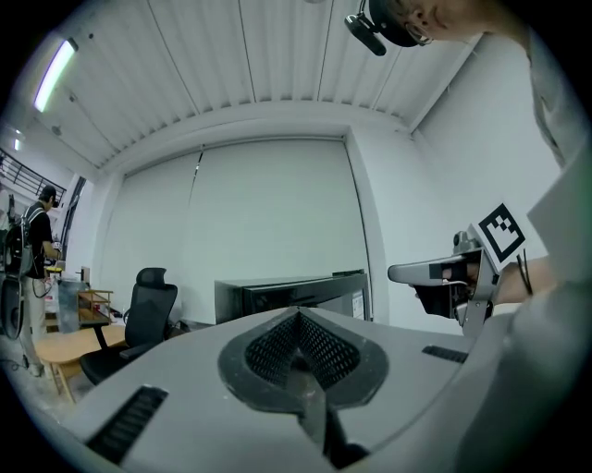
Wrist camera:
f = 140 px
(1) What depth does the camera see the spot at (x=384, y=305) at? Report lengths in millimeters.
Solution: 958
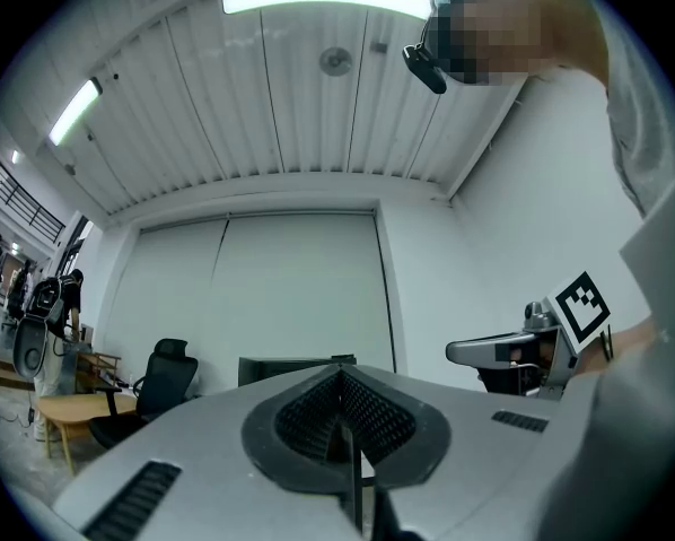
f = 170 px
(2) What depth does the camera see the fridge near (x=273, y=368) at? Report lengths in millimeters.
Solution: 475
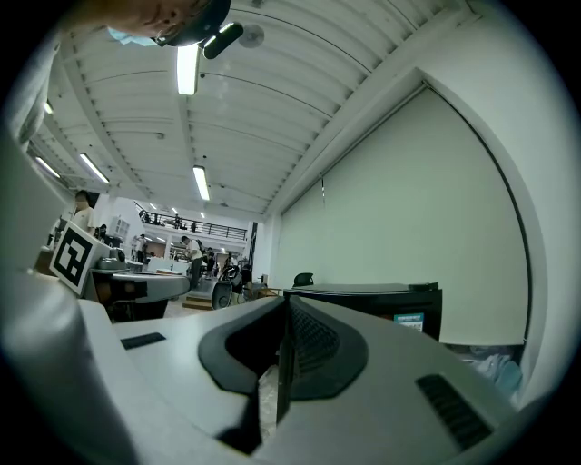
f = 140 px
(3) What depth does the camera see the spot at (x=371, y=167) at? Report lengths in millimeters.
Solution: 1217
